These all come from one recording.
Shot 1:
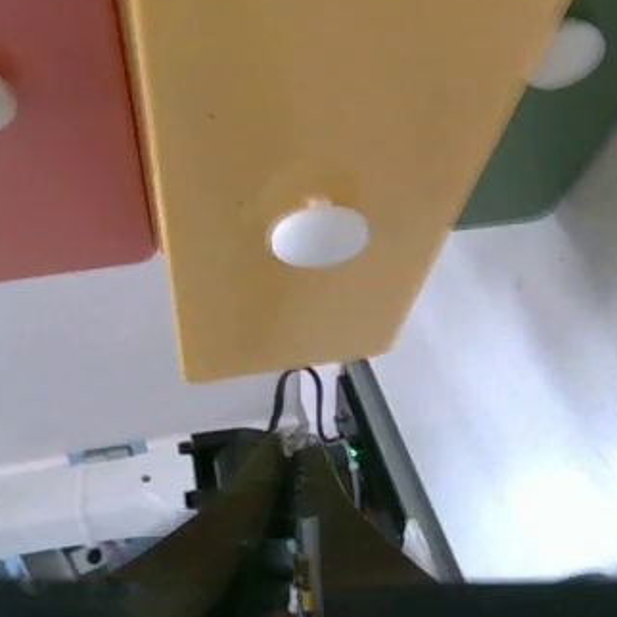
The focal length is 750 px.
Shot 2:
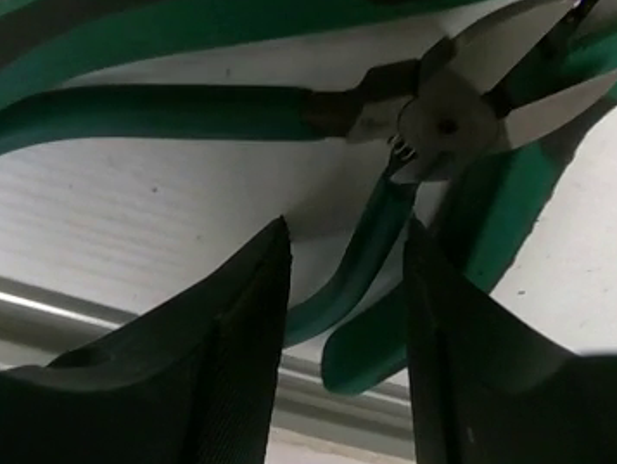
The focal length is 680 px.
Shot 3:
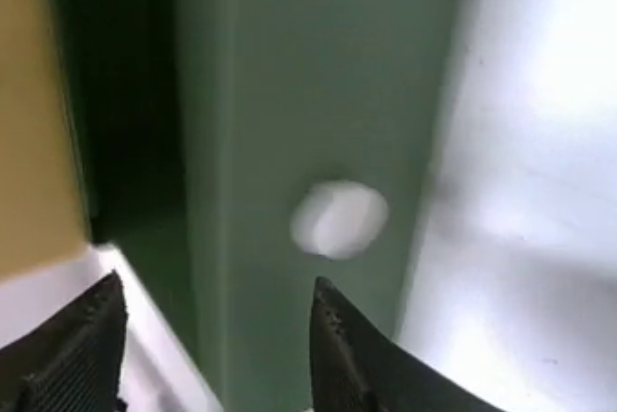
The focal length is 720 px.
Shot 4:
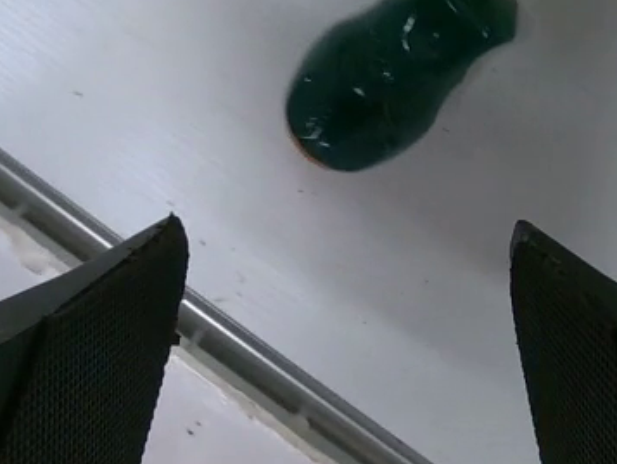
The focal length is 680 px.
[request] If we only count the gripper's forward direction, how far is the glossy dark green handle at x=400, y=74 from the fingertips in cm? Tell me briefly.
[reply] Roughly 2.8 cm.
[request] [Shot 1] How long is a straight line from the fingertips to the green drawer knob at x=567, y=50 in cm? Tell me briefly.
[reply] Roughly 12.4 cm.
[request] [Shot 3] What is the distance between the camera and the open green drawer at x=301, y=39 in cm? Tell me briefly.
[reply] About 15.1 cm.
